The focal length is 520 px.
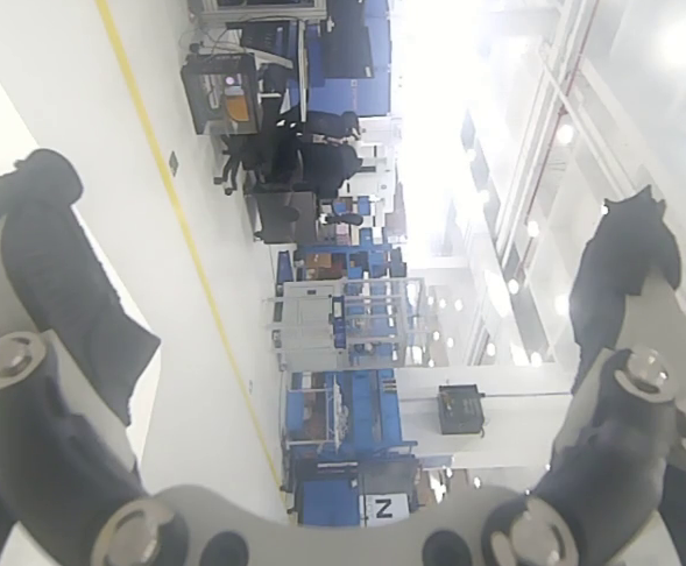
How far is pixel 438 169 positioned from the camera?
21.230ft

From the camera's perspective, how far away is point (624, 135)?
5.288 metres

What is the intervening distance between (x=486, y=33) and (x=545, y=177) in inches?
80.47

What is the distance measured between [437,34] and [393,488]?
17.492 feet

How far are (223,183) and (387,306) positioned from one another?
3.182 m

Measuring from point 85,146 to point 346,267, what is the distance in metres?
4.876

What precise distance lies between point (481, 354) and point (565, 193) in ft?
8.412

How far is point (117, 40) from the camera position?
2.108m

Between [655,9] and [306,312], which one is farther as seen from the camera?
[306,312]

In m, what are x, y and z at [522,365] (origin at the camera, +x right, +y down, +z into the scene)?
(2.369, 0.973, 7.121)

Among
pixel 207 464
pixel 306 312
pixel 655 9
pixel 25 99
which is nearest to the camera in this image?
pixel 25 99

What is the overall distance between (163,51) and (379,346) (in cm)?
463.3

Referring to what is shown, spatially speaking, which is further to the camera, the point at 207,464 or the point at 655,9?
the point at 655,9

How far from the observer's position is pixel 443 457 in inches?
263.43

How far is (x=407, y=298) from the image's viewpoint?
6.646 m

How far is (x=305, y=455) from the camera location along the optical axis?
636.6 cm

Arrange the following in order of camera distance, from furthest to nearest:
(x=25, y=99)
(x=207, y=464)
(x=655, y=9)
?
(x=655, y=9)
(x=207, y=464)
(x=25, y=99)

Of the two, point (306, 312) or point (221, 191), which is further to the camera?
point (306, 312)

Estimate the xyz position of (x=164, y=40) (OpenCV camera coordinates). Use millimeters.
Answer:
(-975, -1343, 2640)

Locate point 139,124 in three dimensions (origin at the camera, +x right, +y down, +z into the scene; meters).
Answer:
(-0.981, -0.786, 2.402)

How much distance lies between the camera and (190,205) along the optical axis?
3.147 metres

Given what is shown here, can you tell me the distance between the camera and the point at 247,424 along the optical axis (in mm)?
4844

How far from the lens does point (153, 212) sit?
2.619 meters
